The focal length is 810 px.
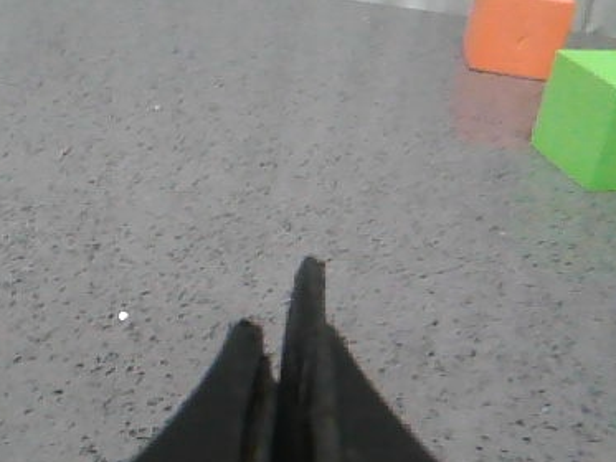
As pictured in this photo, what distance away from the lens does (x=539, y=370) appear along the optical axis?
12.11 inches

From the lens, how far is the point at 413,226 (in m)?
0.39

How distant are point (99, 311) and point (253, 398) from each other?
21.2 centimetres

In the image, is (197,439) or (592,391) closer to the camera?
(197,439)

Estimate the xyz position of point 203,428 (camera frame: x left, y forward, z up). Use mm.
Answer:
(11, 90, -22)

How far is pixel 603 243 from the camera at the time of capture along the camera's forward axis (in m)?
0.40

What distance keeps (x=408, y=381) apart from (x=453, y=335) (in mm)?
37

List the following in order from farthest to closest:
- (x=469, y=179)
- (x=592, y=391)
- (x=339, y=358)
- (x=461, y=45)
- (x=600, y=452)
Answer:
(x=461, y=45) > (x=469, y=179) > (x=592, y=391) > (x=600, y=452) > (x=339, y=358)

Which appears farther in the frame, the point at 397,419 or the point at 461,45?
the point at 461,45

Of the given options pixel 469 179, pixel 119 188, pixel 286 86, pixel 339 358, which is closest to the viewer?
pixel 339 358

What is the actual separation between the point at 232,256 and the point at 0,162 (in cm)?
13.1

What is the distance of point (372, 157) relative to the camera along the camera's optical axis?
45.1 centimetres

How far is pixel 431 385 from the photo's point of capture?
291 mm

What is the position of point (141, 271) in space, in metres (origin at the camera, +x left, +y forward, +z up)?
(0.067, 0.326, -0.016)

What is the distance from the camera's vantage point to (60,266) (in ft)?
1.06

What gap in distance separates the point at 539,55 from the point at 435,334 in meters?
0.35

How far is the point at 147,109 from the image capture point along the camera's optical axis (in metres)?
0.47

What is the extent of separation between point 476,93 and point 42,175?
31.4cm

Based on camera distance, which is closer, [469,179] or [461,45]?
[469,179]

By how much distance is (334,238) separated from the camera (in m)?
0.37

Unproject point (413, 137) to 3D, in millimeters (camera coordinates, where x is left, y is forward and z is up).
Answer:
(-63, 482, 56)

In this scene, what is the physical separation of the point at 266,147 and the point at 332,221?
0.08m

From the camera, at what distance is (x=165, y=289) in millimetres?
318
